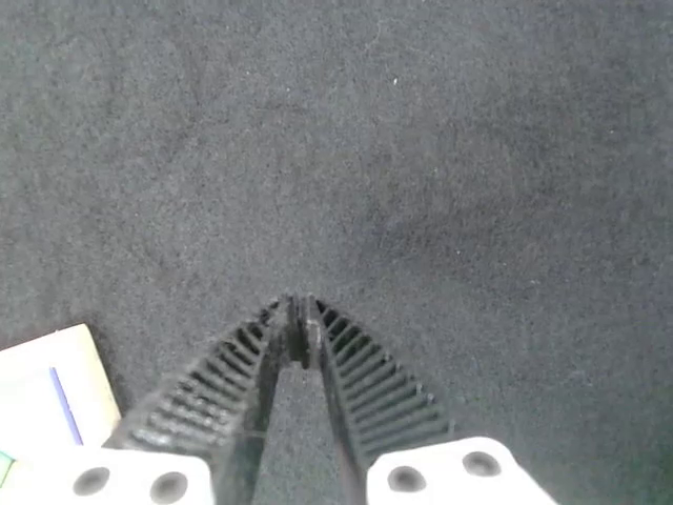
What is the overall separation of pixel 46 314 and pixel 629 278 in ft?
0.626

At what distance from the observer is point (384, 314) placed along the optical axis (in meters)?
0.155

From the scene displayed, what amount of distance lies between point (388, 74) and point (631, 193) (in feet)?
0.274

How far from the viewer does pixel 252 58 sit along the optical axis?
0.156 metres

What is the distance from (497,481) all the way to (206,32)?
0.491ft

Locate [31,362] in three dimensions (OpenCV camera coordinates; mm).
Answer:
(-98, 38, 157)

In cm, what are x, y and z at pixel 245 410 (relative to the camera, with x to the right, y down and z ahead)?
(-1.6, 3.1, 8.8)

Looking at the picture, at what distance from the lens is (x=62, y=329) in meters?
0.164

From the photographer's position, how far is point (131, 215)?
0.161 metres

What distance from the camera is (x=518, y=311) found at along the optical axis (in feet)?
0.499

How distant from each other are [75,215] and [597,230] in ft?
0.557

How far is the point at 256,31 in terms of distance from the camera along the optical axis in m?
0.155

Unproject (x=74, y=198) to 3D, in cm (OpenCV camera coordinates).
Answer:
(-8.6, -1.6, 16.2)

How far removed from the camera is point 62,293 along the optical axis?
0.163m

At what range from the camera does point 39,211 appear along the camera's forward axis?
16.3cm

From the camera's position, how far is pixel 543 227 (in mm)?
150

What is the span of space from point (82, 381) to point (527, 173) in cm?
15.7

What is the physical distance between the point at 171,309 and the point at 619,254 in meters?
0.145
